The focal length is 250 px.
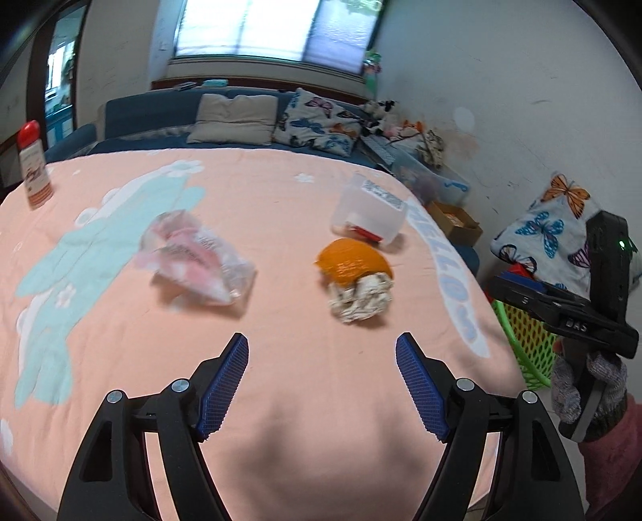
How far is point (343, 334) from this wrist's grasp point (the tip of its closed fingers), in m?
0.12

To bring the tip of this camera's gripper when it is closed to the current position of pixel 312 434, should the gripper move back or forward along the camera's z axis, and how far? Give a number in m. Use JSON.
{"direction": "forward", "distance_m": 0.038}

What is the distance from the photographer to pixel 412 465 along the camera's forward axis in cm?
15.7

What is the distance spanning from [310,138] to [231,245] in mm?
1562

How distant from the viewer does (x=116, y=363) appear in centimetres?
15.5

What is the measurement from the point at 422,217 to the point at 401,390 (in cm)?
39.3

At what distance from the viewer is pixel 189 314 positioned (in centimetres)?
21.6

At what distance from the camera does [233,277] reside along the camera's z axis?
23.3 centimetres

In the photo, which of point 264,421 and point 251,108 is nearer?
point 264,421

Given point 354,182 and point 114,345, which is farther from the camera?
point 354,182

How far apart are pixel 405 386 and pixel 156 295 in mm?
271

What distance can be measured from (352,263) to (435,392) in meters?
0.18

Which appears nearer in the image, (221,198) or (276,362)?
(276,362)

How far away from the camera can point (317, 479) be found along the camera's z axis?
14.1 cm

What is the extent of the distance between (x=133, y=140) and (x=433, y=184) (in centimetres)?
211.0

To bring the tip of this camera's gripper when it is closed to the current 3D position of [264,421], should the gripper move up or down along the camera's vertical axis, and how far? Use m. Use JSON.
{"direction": "down", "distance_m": 0.083}

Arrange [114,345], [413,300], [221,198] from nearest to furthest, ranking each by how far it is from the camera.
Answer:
[114,345] → [413,300] → [221,198]

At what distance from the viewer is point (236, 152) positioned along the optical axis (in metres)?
0.51

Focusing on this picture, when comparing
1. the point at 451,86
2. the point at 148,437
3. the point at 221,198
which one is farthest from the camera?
the point at 451,86

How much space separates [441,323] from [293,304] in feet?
0.62

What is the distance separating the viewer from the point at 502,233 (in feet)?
2.57

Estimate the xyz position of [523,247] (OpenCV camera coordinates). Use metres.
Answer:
(0.731, -0.094, 0.667)

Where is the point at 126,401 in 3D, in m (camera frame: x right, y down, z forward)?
(-0.072, 0.048, 0.061)

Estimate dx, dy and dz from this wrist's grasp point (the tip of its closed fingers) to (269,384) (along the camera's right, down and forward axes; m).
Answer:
(-0.043, 0.059, 0.061)

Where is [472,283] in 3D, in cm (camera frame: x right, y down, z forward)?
(26.5, 1.9, 37.3)

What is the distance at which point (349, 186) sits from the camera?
316 millimetres

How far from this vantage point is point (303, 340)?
23.0 cm
